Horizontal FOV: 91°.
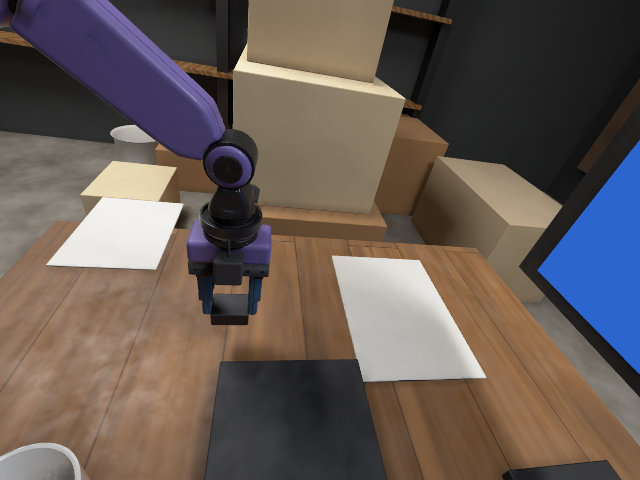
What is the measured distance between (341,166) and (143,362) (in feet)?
3.117

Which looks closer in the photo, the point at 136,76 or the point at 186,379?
the point at 136,76

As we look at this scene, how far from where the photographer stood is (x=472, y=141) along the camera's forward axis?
3.101 metres

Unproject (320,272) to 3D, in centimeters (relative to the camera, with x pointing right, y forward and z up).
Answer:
(0.1, 66.5, -6.9)

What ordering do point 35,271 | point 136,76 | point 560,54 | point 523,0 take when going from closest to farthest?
point 136,76 → point 35,271 → point 523,0 → point 560,54

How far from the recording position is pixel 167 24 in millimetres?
2243

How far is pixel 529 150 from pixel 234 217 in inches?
149.44

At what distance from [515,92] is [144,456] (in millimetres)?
3569

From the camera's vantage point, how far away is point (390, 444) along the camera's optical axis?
417 mm

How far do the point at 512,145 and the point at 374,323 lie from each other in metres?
3.393

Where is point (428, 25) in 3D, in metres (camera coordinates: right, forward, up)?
(0.850, 2.451, 1.679)

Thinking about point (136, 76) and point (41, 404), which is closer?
point (136, 76)

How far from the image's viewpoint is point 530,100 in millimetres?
2922

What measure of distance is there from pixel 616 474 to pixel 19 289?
915mm

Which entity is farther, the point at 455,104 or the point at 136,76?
the point at 455,104

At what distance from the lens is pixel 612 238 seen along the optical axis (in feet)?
1.123

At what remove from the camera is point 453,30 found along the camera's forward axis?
8.182ft

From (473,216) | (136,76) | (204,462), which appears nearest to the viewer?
(136,76)

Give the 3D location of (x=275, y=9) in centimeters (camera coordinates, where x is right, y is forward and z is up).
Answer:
(-14.7, 103.7, 76.3)

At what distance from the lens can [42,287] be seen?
516mm

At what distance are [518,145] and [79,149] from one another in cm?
401.6

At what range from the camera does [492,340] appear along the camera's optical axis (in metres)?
0.596

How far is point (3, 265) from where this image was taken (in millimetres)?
1484
